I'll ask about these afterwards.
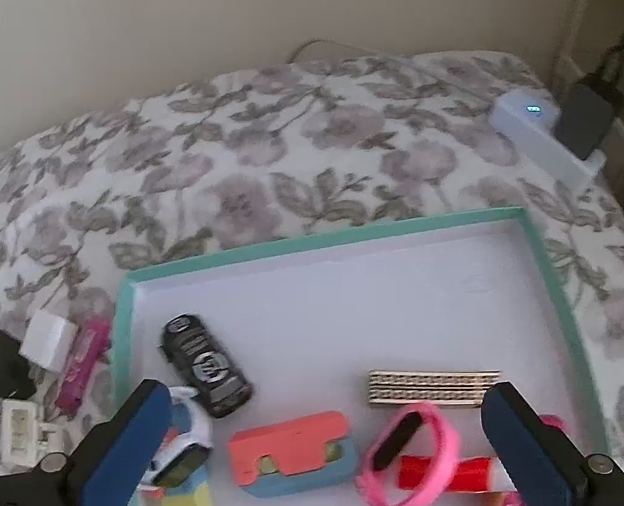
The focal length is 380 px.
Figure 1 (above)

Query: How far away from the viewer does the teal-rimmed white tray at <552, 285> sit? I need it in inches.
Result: 8.7 inches.
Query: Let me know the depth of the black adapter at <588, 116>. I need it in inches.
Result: 9.2 inches.
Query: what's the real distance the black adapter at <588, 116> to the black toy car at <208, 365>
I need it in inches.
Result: 13.2 inches.
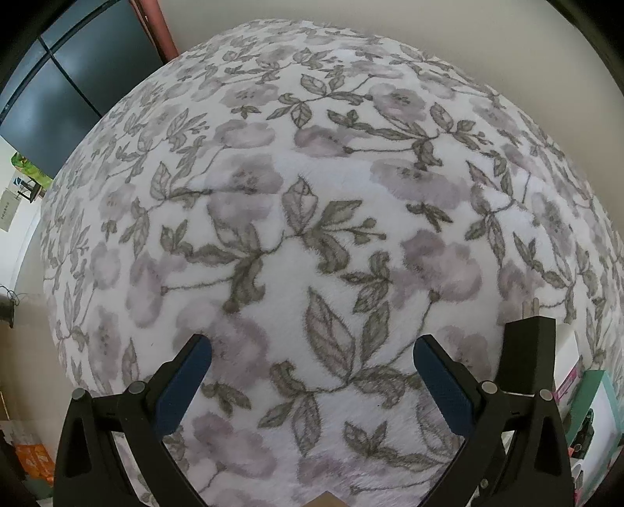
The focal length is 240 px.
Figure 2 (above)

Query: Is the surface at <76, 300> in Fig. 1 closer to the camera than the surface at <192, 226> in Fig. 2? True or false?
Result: False.
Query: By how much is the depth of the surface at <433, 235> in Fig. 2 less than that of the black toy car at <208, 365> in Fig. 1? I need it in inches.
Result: 2.0 inches.
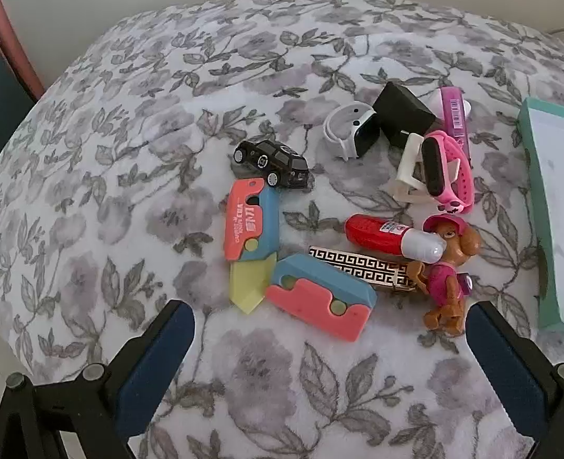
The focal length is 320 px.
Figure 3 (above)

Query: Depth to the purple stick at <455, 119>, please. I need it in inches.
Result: 9.4 inches.
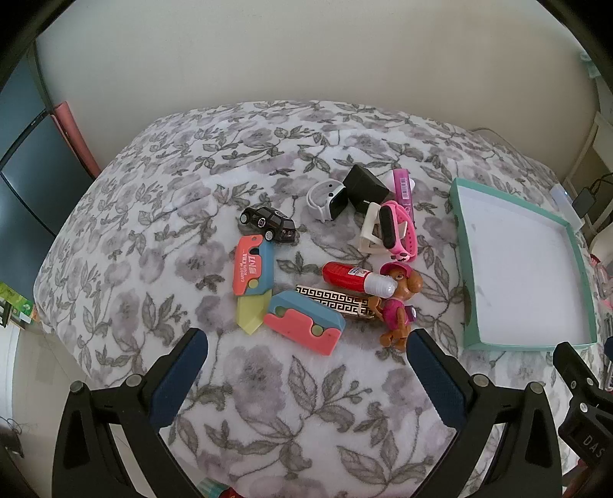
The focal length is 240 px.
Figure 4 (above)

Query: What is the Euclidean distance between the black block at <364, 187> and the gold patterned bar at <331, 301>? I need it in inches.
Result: 5.5 inches.
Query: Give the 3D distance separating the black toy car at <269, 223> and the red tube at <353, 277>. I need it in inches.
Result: 4.3 inches.
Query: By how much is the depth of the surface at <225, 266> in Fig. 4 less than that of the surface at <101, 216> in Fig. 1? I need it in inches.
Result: 2.0 inches.
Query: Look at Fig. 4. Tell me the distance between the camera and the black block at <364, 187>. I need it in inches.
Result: 10.4 inches.
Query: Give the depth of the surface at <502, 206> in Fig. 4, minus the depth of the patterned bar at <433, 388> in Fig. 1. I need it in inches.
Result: 2.9 inches.
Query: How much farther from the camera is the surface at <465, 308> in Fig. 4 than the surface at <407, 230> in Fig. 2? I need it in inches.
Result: 2.0 inches.
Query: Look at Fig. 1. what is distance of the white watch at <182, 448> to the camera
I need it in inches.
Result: 7.0 inches.
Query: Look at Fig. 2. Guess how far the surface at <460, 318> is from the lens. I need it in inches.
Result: 5.5 inches.
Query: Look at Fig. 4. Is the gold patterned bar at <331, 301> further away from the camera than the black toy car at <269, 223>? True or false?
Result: False.
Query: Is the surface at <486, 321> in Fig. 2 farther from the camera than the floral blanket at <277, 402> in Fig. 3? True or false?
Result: False.
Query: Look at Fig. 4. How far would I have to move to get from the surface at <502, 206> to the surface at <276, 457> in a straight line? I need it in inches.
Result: 17.9 inches.
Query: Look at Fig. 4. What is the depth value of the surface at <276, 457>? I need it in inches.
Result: 6.4 inches.
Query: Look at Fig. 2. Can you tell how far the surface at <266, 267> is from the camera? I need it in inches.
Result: 6.4 inches.
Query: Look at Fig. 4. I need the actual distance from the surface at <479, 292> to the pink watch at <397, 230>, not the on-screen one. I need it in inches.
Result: 5.2 inches.
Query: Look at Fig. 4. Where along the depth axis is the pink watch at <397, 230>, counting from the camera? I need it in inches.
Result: 8.8 inches.
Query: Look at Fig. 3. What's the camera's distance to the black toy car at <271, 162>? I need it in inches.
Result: 10.3 inches.
